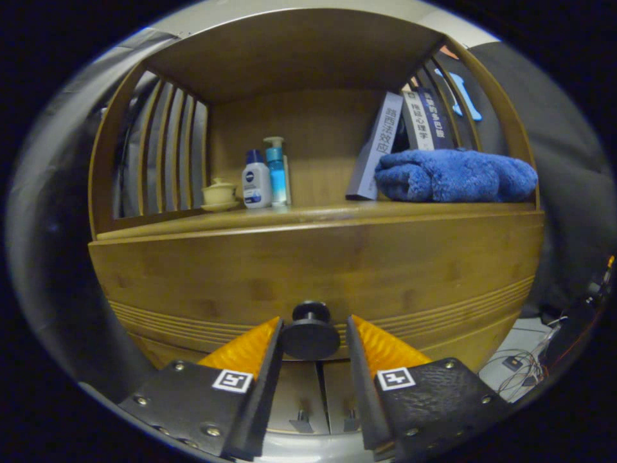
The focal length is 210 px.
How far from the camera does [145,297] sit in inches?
5.86

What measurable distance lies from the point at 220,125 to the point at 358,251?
562 millimetres

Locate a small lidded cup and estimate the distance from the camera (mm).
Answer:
(220, 193), 404 mm

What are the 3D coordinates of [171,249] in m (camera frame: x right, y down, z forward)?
(-0.108, 0.015, 0.140)

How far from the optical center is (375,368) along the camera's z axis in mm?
72

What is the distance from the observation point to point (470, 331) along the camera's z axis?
0.460 ft

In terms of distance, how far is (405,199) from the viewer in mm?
196

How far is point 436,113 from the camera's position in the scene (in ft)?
0.92

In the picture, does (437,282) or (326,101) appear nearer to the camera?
(437,282)

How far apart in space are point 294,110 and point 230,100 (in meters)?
0.20

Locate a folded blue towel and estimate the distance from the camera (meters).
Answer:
(457,175), 0.137 meters

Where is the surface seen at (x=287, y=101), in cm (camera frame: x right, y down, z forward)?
(-6.0, -39.8, 46.1)

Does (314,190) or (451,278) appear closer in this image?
(451,278)

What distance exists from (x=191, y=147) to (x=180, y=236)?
39.2 centimetres

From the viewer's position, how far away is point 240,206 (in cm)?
46.3

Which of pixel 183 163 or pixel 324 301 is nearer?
pixel 324 301

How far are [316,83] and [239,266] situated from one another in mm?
561

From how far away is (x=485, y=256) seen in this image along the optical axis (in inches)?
5.14

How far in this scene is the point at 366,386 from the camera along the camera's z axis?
0.188ft

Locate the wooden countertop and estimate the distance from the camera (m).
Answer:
(294, 215), 0.145 m
